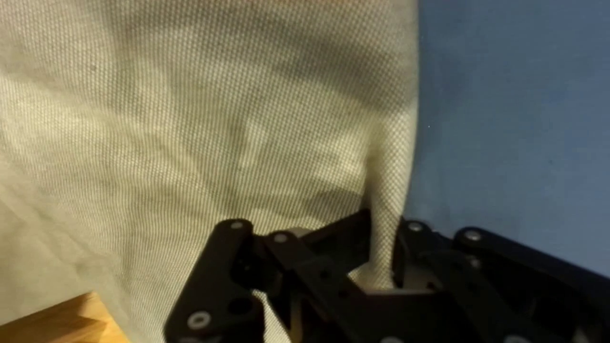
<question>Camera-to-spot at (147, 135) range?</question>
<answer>~7.1 inches</answer>
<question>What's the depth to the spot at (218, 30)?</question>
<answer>~5.8 inches</answer>
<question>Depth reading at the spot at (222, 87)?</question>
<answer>~6.2 inches</answer>
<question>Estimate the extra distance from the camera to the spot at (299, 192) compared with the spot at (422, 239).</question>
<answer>~1.9 inches</answer>
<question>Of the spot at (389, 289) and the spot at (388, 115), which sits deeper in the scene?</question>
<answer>the spot at (388, 115)</answer>
